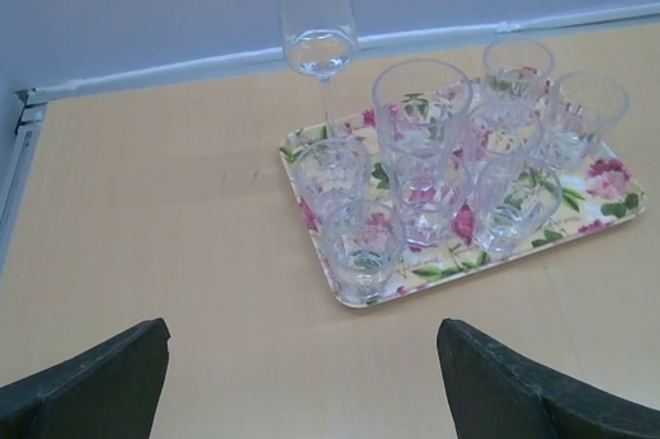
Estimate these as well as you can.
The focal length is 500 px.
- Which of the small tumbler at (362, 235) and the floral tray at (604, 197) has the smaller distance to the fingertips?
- the small tumbler
